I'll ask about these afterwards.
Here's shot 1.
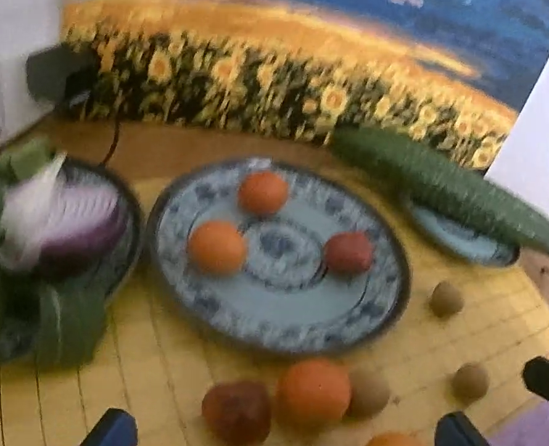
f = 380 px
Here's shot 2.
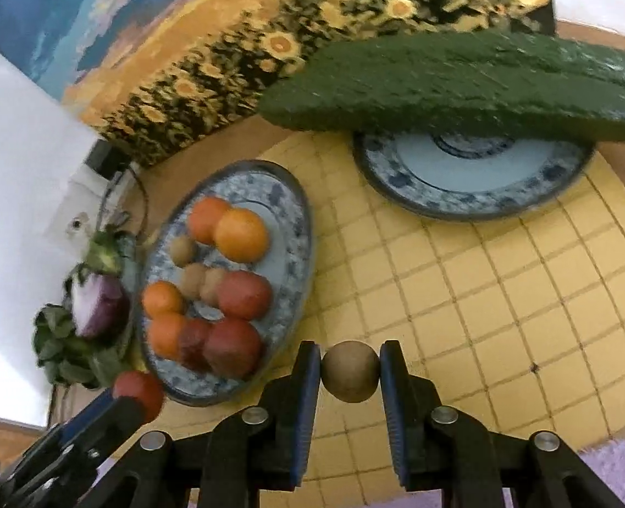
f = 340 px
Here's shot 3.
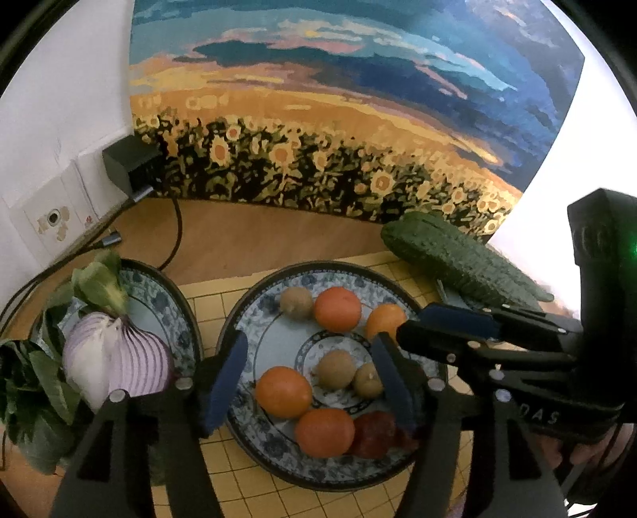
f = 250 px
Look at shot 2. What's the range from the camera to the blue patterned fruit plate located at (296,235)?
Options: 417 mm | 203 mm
203 mm

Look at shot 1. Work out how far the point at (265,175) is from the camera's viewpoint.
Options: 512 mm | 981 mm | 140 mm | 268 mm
268 mm

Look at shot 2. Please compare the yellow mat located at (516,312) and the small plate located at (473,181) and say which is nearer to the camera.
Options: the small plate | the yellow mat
the yellow mat

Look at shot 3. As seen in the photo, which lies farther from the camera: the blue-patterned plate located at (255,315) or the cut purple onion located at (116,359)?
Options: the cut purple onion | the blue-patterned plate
the blue-patterned plate

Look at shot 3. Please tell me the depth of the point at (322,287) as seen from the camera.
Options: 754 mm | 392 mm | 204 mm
204 mm

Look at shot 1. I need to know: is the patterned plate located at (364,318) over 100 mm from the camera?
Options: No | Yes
Yes

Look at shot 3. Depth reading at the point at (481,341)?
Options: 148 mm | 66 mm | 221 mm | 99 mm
99 mm

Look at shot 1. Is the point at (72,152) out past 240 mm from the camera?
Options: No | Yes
Yes

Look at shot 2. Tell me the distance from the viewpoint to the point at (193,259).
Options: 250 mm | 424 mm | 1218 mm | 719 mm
250 mm

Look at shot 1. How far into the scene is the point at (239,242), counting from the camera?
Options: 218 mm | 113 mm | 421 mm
218 mm

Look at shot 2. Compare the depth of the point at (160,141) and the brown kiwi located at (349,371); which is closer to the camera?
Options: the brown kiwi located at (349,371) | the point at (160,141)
the brown kiwi located at (349,371)

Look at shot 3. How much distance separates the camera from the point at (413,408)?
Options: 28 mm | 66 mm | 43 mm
66 mm

